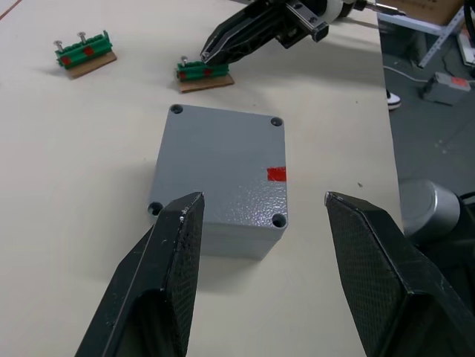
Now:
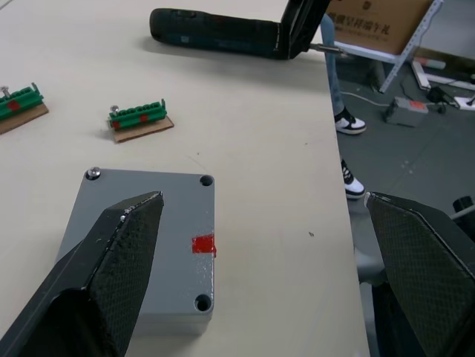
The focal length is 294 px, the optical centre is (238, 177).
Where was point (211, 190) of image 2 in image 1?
[281, 130]
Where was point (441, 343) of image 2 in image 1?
on the gripper
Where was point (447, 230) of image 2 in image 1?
on the gripper
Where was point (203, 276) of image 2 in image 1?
[278, 200]
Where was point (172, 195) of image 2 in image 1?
[247, 132]
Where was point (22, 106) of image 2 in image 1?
[96, 52]
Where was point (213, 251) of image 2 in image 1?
[286, 181]
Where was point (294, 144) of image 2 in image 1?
[345, 103]
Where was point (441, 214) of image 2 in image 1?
on the gripper
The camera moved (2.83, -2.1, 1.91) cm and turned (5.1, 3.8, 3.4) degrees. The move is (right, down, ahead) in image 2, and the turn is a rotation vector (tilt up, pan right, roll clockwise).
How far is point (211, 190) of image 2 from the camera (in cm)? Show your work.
In image 1: (281, 130)
Lens distortion: small
Corrected for the turn = (281, 130) rotated by (-5.1, -3.8, -3.4) degrees = (259, 155)
Disparity in x = 259 - 211 = 48 px
Pixels from centre = 259 - 238 = 21 px
Depth = (focal length × move right - pixels from centre × move ahead) / disparity = (294 × 2.83 - 21 × 1.91) / 48 = (832.02 - 40.11) / 48 = 791.91 / 48 = 16.5 cm
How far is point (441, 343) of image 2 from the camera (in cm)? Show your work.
In image 1: it moves with the camera, so can't triangulate
Estimated depth ≈ 6.4 cm
